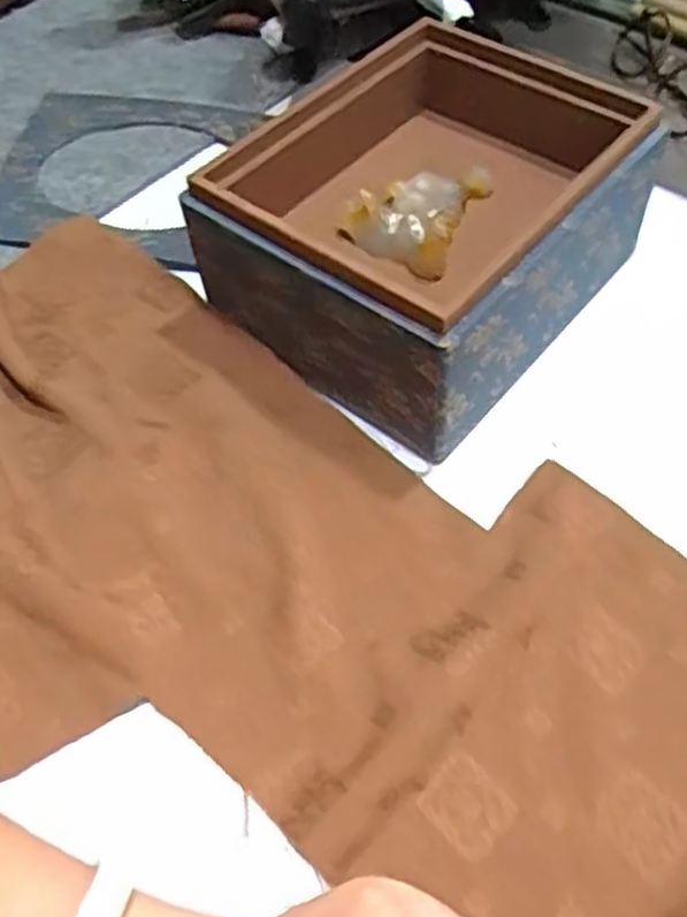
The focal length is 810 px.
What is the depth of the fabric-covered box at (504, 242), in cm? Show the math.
Edge pixels: (590, 78), (310, 387)
Actual span ≈ 23.2 cm
Span in the image = sqrt((590 - 310)^2 + (387 - 78)^2) = 417 px
Depth = focal length * actual span / span in the image = 810 * 23.2 / 417 = 45.1 cm
